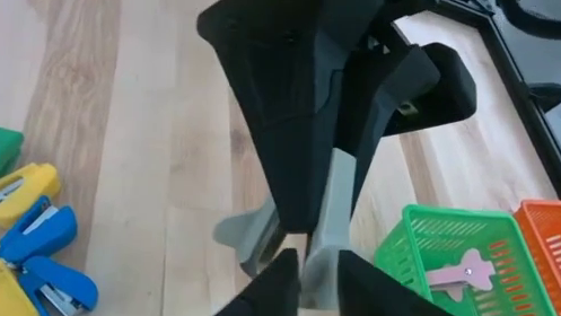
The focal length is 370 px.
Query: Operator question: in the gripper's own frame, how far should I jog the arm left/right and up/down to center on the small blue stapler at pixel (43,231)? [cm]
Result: Left 13.7 cm, down 2.6 cm.
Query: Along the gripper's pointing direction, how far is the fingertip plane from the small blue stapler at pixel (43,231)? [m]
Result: About 0.078 m.
